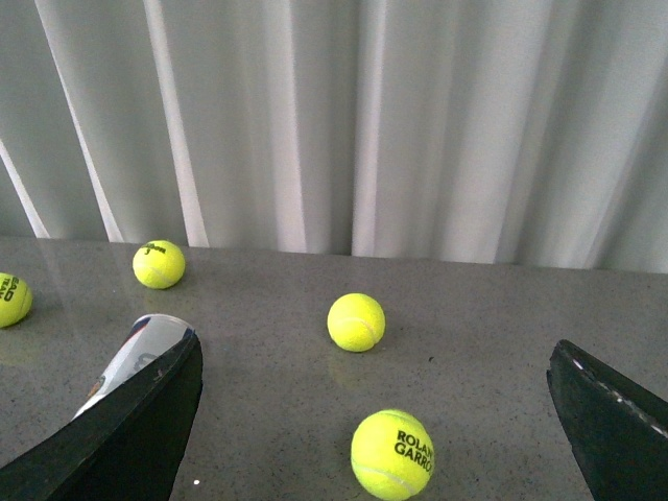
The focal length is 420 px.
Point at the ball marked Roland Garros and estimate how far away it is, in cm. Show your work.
Pixel: (394, 454)
Endpoints: (351, 455), (434, 455)
Apparent size = 434 − 351 = 83 px
Real size ≈ 6.4 cm
Distance from the camera = focal length × real size ÷ apparent size = 420 × 6.4 ÷ 83 = 32.4 cm
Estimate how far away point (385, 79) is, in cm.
53.0
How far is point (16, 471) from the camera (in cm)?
6.0
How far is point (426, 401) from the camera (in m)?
0.428
